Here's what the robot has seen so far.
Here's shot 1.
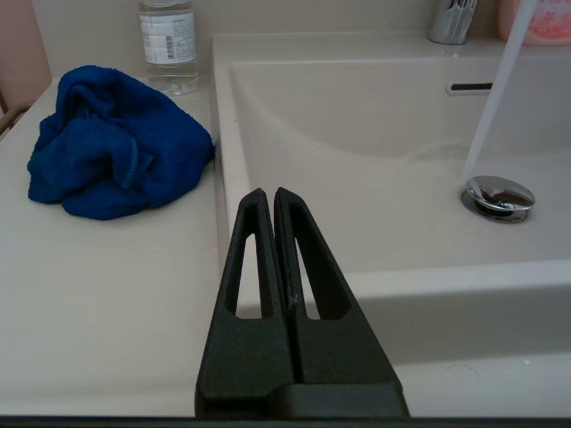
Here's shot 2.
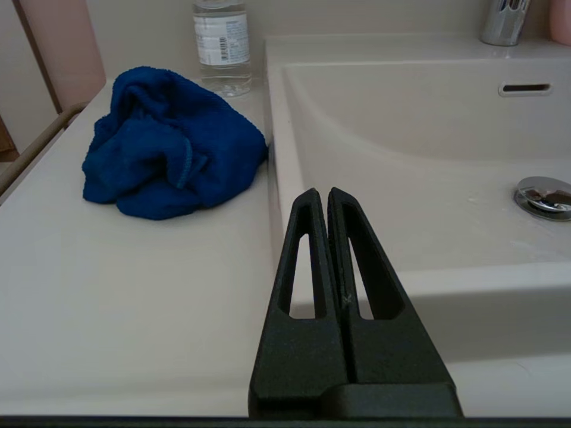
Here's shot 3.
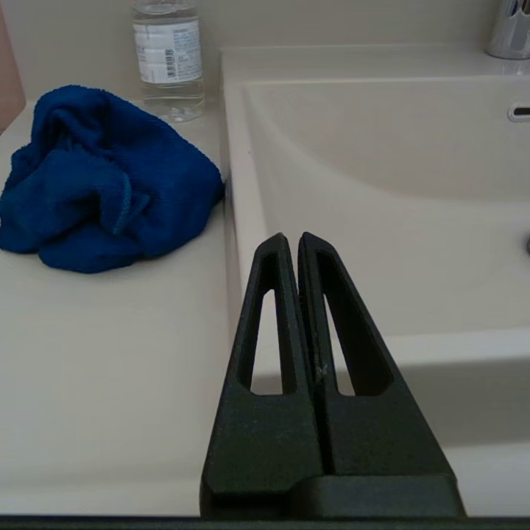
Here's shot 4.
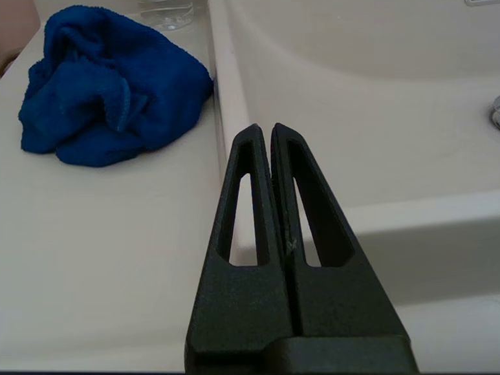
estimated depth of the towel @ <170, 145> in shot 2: 26.2 centimetres
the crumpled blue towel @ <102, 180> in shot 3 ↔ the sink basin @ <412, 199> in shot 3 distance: 33.7 centimetres
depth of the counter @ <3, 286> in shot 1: 25.0 centimetres
